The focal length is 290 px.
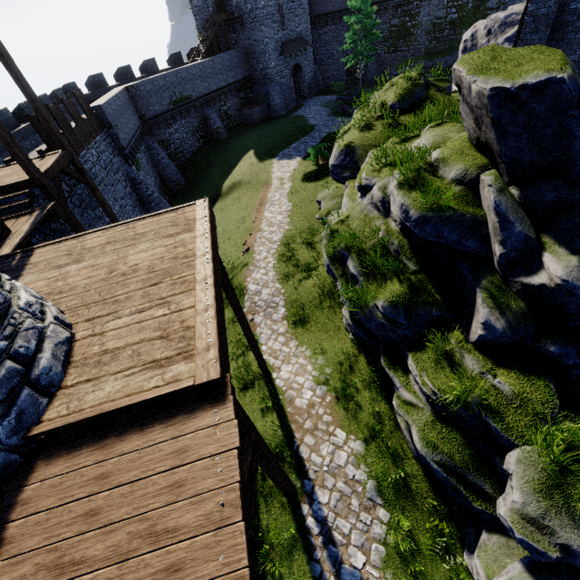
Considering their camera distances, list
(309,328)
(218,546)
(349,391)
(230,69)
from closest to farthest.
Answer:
(218,546) → (349,391) → (309,328) → (230,69)

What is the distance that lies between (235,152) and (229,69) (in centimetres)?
1112

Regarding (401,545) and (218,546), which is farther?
(401,545)

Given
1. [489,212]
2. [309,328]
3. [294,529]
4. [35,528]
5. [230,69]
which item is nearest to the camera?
[35,528]

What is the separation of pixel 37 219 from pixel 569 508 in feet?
43.7

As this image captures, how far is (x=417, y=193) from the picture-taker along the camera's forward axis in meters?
6.87

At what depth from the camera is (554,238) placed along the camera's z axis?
17.8 feet

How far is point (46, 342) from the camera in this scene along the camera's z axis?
3943mm

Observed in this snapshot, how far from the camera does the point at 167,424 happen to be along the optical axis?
3.33 meters

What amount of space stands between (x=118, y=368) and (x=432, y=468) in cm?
630

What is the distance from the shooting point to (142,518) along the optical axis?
8.89 feet

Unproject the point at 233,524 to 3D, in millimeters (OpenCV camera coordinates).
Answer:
(-504, 2086, 2582)

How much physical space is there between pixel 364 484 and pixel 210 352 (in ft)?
19.9

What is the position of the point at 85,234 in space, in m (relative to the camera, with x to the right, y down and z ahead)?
(-4.90, -1.34, 6.95)

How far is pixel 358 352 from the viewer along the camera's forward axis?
31.5 ft

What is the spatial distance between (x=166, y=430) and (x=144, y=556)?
1072mm

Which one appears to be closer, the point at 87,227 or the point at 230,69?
the point at 87,227

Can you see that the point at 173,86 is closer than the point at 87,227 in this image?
No

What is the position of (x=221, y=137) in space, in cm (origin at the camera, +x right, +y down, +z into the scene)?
(-755, -1684, 3198)

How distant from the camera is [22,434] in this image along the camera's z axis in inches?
131

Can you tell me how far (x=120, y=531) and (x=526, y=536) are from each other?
19.1ft

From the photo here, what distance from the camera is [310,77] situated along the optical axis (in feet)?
129

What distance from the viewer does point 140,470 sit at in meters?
3.02
